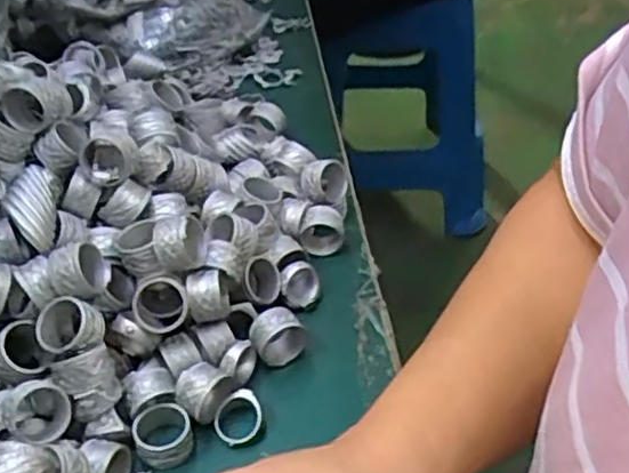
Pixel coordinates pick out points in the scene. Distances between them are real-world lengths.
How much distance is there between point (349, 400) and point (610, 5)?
1.806m

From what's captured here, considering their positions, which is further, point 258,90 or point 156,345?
point 258,90

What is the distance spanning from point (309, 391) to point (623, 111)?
8.13 inches

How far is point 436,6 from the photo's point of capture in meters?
1.195

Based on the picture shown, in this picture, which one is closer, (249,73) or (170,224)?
(170,224)

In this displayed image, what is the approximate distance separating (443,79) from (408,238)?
0.963 feet

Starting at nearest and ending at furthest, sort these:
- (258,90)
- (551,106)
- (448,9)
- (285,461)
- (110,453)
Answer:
1. (285,461)
2. (110,453)
3. (258,90)
4. (448,9)
5. (551,106)

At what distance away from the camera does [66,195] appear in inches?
15.72

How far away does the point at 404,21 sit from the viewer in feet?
3.867

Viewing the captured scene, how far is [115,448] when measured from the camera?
0.351 meters

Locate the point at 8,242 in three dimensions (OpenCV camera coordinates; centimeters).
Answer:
(-15.4, 0.3, 38.0)

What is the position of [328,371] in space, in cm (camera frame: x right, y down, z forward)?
(0.7, 7.3, 40.4)

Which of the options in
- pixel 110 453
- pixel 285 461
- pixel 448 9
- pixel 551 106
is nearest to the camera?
pixel 285 461

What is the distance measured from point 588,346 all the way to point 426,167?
114.6 centimetres

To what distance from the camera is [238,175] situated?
1.612 ft

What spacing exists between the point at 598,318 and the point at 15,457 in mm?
227

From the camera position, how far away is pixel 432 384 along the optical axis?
295mm

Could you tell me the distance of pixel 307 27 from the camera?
668 mm

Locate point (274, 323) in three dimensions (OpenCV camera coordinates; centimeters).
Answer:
(-2.1, 4.6, 39.9)

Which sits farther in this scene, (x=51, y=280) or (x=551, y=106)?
(x=551, y=106)

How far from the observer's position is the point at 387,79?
58.68 inches

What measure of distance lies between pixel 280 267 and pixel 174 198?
7.4cm

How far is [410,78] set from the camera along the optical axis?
154.3cm
